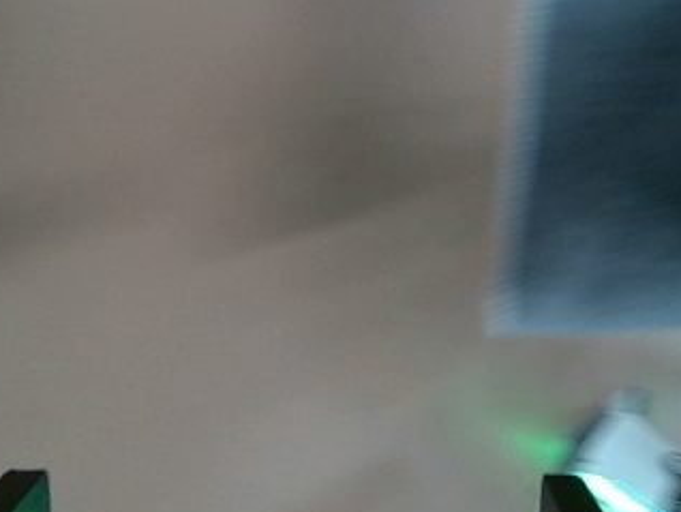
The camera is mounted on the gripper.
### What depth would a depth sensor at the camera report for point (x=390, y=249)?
66.2 centimetres

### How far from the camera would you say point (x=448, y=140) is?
65.4 centimetres

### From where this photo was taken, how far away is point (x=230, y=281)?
55.4 centimetres

